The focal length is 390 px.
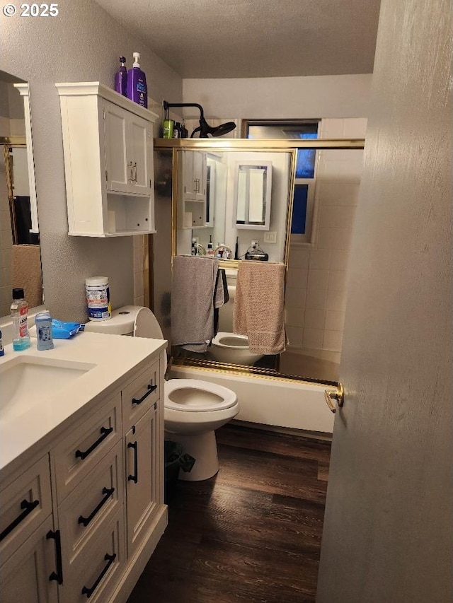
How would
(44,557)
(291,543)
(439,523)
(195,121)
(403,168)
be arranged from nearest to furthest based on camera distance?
(439,523) < (403,168) < (44,557) < (291,543) < (195,121)

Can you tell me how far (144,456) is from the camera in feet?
4.86

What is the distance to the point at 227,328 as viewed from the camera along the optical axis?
104 inches

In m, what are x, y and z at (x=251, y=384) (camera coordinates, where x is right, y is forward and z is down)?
(0.16, 2.52, 0.53)

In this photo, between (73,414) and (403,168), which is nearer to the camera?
(403,168)

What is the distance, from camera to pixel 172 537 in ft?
5.65

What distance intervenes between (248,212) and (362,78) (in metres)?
1.18

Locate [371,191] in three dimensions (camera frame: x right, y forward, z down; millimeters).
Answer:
(319, 864, -240)

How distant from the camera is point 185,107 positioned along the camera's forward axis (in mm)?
2830

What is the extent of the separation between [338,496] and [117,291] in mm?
1650

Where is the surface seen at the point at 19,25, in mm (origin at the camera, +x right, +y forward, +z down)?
(-743, 1415, -990)

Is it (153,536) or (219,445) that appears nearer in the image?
(153,536)

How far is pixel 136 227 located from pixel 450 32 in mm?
1887

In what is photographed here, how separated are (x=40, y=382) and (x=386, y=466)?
1.15 m

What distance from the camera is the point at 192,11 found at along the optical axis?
186 centimetres

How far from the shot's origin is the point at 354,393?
92cm

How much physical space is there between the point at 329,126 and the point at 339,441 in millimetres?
2367

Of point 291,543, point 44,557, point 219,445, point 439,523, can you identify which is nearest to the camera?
point 439,523

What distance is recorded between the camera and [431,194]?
521 mm

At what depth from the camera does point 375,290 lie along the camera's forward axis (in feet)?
2.58

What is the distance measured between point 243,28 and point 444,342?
2.13 m

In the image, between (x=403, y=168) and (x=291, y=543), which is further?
(x=291, y=543)

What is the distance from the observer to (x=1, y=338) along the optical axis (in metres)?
1.40
